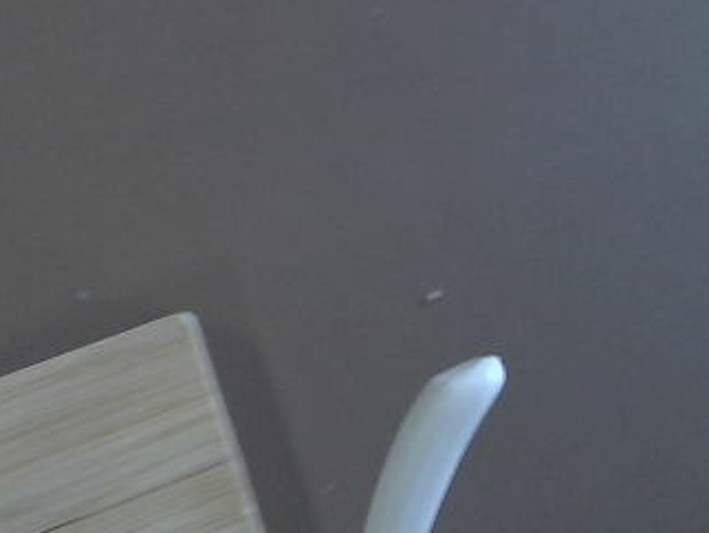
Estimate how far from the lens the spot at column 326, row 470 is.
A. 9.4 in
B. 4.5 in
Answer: A. 9.4 in
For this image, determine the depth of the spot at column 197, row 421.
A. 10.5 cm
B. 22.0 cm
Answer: B. 22.0 cm
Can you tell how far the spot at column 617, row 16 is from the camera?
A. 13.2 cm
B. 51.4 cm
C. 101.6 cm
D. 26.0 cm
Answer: D. 26.0 cm
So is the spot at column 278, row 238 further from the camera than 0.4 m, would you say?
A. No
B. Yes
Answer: A. No
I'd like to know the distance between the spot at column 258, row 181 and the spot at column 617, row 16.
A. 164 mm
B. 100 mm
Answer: B. 100 mm
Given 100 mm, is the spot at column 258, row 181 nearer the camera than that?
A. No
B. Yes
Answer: A. No
